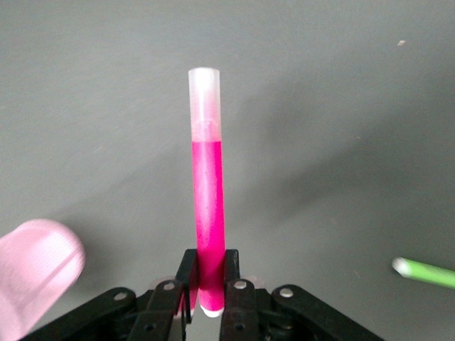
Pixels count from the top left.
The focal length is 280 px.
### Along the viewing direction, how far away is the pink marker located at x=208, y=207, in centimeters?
14 centimeters

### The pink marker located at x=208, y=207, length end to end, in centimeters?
13 centimeters

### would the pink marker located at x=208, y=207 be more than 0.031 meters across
no

